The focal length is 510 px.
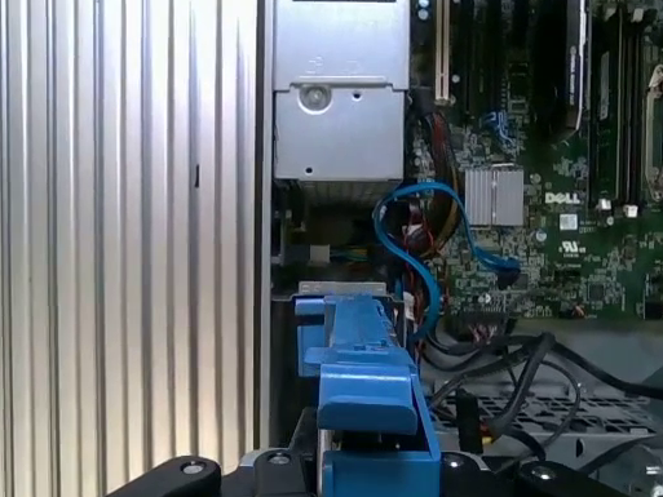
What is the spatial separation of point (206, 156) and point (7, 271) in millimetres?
192

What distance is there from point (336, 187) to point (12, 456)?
364 mm

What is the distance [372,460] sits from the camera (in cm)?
9.9

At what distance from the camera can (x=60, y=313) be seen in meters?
0.408

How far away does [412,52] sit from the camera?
0.396 metres

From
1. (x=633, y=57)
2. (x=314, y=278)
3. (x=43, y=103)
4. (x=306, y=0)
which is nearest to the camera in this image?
(x=306, y=0)

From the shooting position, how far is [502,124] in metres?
0.395

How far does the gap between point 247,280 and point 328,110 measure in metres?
0.200

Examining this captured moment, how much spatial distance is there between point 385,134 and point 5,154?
13.46 inches

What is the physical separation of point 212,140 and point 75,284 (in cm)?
16.4

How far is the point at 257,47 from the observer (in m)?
0.251

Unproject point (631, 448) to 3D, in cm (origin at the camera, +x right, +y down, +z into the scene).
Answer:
(16.6, 11.1, 28.2)

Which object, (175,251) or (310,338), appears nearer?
(310,338)

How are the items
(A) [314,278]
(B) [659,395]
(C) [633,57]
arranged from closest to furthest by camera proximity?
1. (A) [314,278]
2. (B) [659,395]
3. (C) [633,57]

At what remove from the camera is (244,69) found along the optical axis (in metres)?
0.421

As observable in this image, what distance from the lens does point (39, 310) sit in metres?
0.408

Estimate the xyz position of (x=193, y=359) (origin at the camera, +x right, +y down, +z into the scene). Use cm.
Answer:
(-11.3, 9.1, 41.2)

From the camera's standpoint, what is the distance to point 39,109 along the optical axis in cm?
41.4

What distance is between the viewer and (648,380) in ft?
1.173

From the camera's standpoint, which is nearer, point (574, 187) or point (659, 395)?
point (659, 395)

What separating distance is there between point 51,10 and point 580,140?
1.438 ft

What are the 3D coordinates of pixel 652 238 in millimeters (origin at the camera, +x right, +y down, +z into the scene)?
(245, -8, 397)

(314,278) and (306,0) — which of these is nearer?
(306,0)
